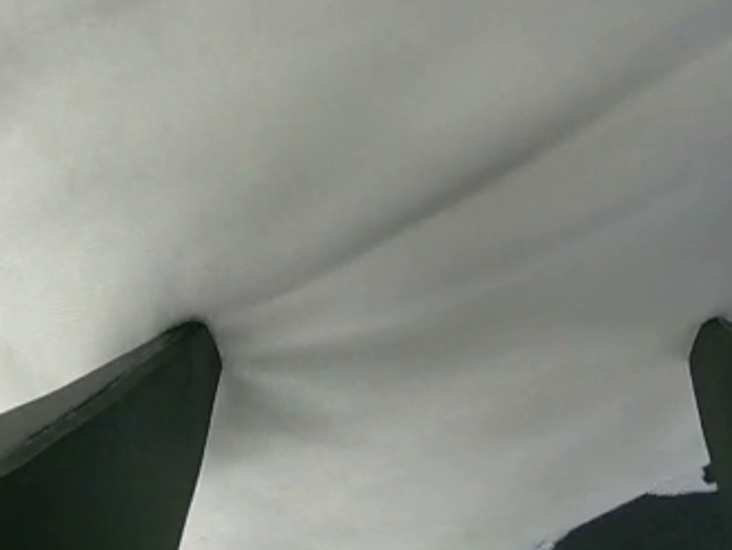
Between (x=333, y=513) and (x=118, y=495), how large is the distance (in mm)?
71

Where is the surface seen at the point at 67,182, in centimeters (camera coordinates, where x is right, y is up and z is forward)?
(-4.4, 1.4, 13.4)

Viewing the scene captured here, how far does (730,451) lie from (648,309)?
0.03m

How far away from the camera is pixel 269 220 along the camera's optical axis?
13.6 cm

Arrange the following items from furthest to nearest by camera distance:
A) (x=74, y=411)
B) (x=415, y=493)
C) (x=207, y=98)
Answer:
(x=415, y=493) → (x=207, y=98) → (x=74, y=411)

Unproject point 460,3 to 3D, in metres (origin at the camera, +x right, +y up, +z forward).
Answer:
(0.013, 0.037, 0.117)

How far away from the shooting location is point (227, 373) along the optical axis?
15.5 centimetres

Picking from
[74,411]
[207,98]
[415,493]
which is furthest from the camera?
[415,493]

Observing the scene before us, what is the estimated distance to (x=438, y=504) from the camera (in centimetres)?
17.6

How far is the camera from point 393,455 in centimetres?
16.8

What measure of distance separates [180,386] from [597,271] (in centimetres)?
6.9

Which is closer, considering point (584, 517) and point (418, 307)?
point (418, 307)

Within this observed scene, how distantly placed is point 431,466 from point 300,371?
0.04m

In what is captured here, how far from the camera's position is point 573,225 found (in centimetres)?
13.6

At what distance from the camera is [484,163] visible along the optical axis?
5.13 inches

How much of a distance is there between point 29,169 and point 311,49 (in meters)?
0.05

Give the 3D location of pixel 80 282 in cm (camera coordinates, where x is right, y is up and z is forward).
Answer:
(-4.5, -0.1, 14.4)

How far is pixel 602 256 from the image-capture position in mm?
139

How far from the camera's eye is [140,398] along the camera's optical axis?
0.395 feet

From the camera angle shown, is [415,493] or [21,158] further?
[415,493]

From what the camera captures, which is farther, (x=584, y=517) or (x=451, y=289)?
(x=584, y=517)

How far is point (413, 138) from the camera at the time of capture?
0.421 feet

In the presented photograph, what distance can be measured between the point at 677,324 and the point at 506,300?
0.102 feet
